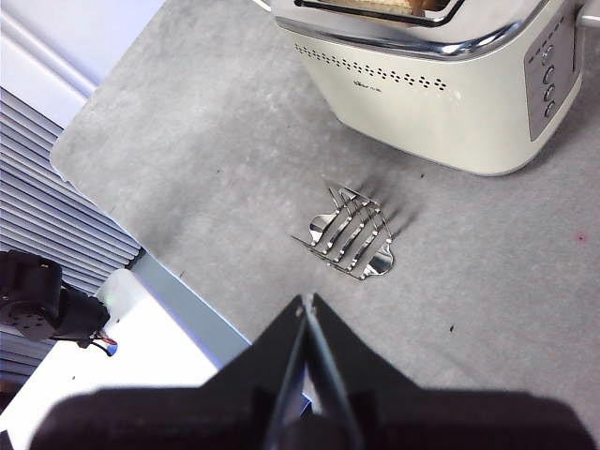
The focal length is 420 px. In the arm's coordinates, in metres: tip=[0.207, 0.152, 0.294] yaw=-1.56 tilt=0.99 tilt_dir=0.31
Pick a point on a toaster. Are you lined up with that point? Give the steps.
Toaster: pixel (465, 84)
Spot straight below the gripper: (447, 432)
Error right in the image ≈ 0.067 m
Error up in the image ≈ 0.203 m
Image right, in the arm's axes = (cos(yaw), sin(yaw)) = (cos(-1.56), sin(-1.56)) = (0.011, -1.000)
Image up, in the arm's axes = (-sin(yaw), cos(yaw)) = (1.000, 0.011)
Move = error right × image right + error up × image up = 0.067 × (0.011, -1.000) + 0.203 × (1.000, 0.011) = (0.204, -0.065) m
Target = tip + move = (0.207, 0.152) + (0.204, -0.065) = (0.411, 0.087) m
Length of the move = √(0.204² + (-0.065)²) = 0.214 m
Lined up (within 0.02 m)? 0.214 ≥ 0.02, so no
